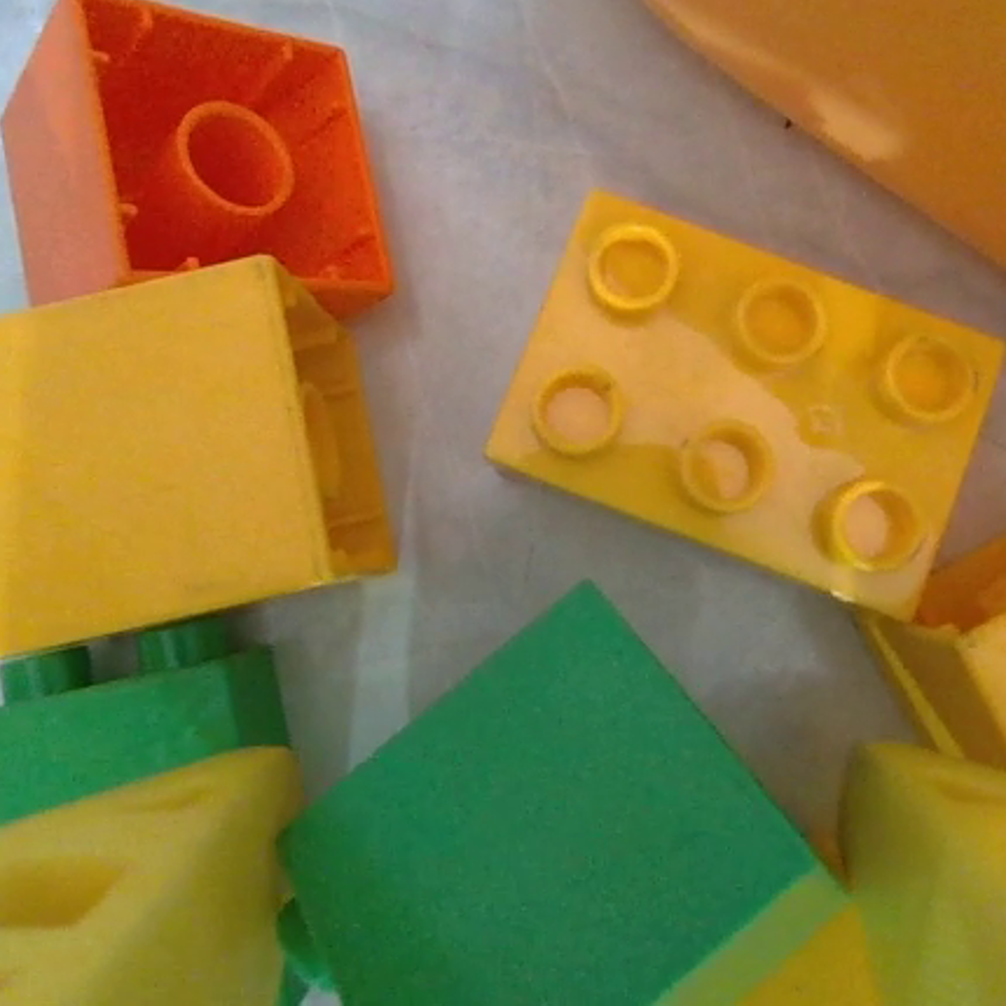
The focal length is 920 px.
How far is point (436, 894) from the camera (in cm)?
7.6
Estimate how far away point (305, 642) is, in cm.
11.3
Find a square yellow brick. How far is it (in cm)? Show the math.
Pixel: (148, 455)
Edge pixels: (83, 299), (157, 620)
Size in pixels = √((157 - 83)² + (620 - 299)²) = 329 px
Physical size ≈ 3.1 cm
Distance from the camera = focal length × physical size / size in pixels = 920 × 3.1 / 329 = 8.7 cm
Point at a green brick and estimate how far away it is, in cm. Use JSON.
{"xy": [557, 841], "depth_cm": 7.6}
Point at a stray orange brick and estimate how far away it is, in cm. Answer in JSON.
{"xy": [178, 139], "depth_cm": 9.5}
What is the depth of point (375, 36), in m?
0.122
